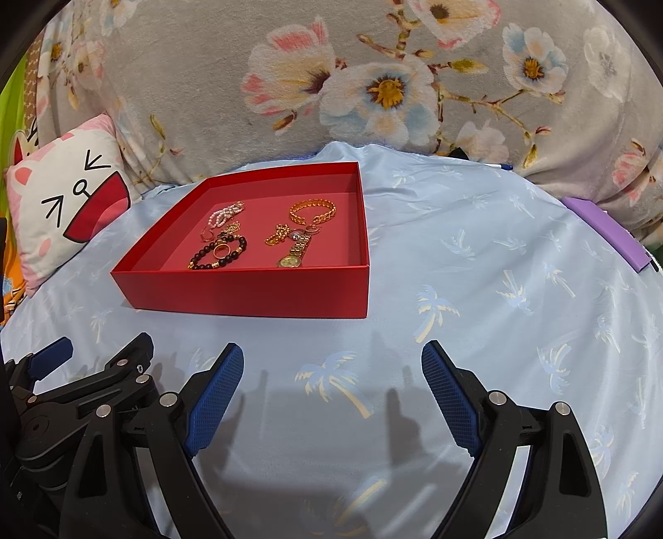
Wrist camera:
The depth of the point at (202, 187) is thirty-four centimetres.
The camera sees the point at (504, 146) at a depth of thirty-nine centimetres.
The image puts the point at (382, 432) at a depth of twelve centimetres.
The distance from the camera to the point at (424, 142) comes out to forty-four centimetres.
